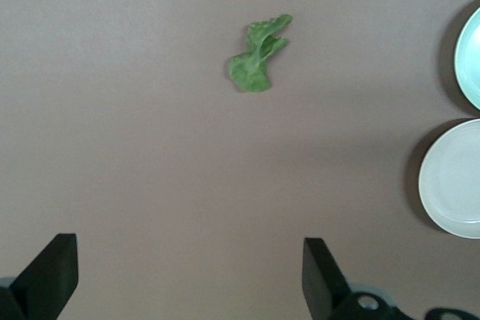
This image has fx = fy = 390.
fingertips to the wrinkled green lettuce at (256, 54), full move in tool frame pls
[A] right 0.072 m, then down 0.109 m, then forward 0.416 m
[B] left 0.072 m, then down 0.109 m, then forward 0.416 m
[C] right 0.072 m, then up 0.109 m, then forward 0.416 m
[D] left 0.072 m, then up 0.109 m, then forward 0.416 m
[C] right 0.072 m, then up 0.109 m, then forward 0.416 m
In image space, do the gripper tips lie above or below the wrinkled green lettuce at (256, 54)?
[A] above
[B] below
[B] below
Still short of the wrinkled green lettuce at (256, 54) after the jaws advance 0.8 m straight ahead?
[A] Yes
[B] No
[B] No
